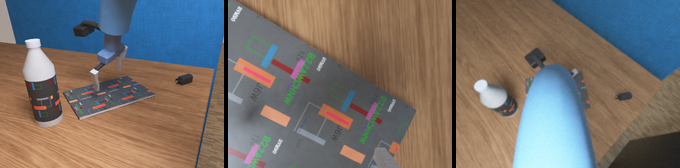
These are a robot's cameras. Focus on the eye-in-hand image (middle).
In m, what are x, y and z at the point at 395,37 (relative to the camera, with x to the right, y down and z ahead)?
(0.059, -0.052, 0.226)

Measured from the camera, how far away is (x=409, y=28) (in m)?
0.233

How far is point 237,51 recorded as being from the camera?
0.152 metres

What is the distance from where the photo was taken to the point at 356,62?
20.8cm

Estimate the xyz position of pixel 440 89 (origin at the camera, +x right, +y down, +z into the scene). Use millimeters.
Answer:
(116, 7, 252)

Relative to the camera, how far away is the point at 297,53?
174mm

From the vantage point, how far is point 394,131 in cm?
21.7

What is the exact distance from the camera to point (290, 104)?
0.563 ft

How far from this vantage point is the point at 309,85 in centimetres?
17.9

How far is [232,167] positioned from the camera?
152mm

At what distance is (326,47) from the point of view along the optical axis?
195mm
